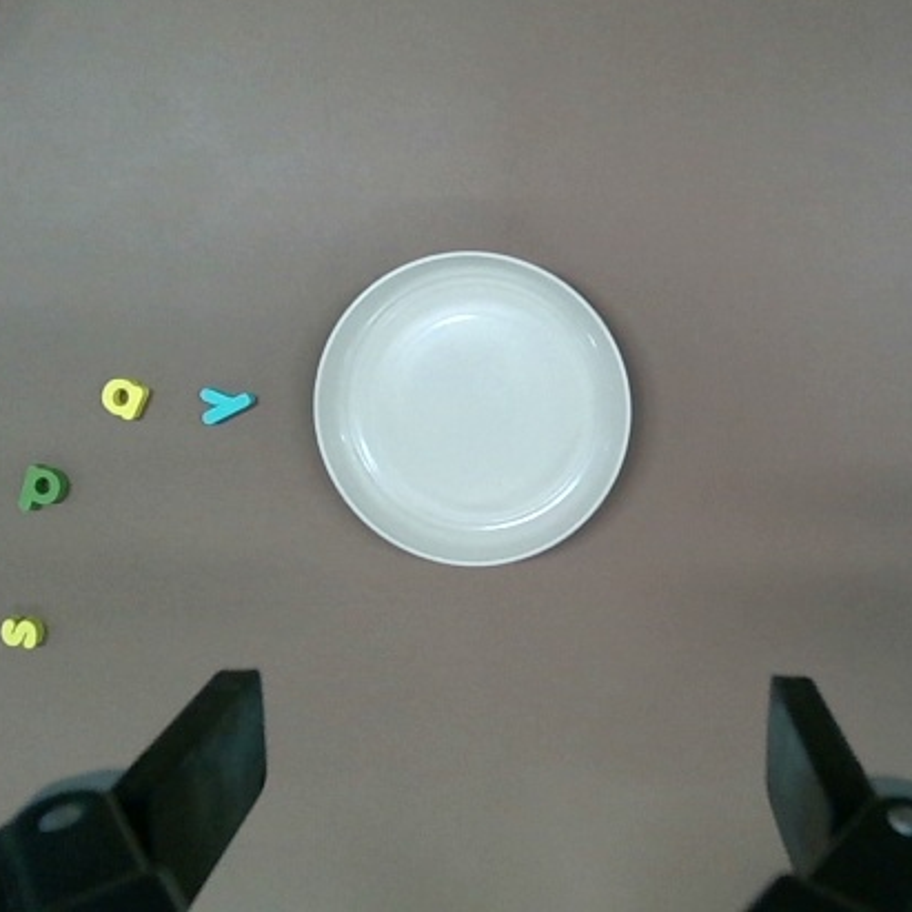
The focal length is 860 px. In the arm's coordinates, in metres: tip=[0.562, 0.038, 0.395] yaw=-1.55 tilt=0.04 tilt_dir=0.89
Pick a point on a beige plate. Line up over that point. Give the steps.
Beige plate: at (475, 407)
Where the gripper would land: (578, 423)
Error right in the picture: about -0.066 m
Error up in the picture: about 0.011 m
Picture right, in the arm's axes = (cos(yaw), sin(yaw)) = (cos(-1.55), sin(-1.55)) = (0.021, -1.000)
Picture up, in the arm's axes = (-sin(yaw), cos(yaw)) = (1.000, 0.021)
Move = error right * picture right + error up * picture up = -0.066 * (0.021, -1.000) + 0.011 * (1.000, 0.021) = (0.010, 0.066) m
Target = tip + move = (0.562, 0.038) + (0.010, 0.066) = (0.572, 0.104) m
Length of the move = sqrt(0.010^2 + 0.066^2) = 0.067 m
Lined up already (within 0.02 m)? 0.067 >= 0.02, so no
